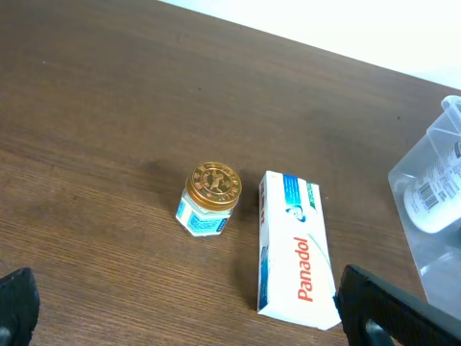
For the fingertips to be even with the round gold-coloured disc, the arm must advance 5.1 in.
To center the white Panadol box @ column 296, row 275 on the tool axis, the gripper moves 2.9 in right and 3.4 in down.
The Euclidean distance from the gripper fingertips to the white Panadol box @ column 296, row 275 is 5.8 in.
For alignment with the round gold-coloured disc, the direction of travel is right.
